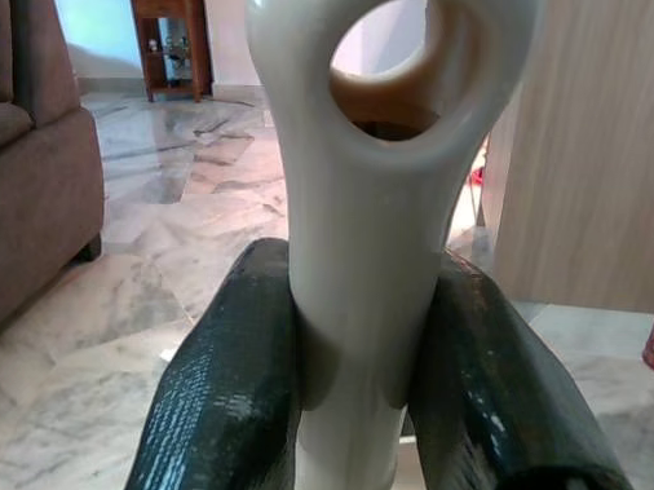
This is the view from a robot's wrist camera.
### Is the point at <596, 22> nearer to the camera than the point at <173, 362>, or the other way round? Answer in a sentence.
The closer one is the point at <173, 362>.

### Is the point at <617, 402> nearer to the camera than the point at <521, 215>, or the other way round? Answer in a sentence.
The closer one is the point at <617, 402>.

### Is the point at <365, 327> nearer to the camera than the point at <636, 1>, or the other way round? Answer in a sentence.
The closer one is the point at <365, 327>.

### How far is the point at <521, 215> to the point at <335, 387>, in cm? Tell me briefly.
Roughly 128.3 cm.

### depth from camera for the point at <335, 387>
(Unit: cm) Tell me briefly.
Roughly 8.0 cm from the viewpoint.

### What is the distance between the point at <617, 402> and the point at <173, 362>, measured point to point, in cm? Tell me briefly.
Around 124.1 cm.

